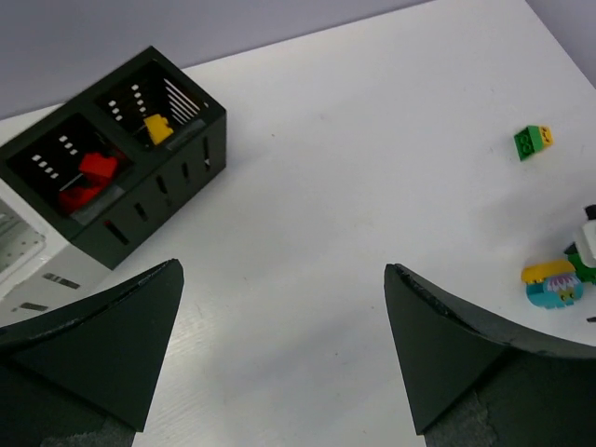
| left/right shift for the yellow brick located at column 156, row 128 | left by 16 centimetres |
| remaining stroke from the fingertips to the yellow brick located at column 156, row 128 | 27 centimetres |
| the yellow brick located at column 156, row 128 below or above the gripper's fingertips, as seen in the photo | above |
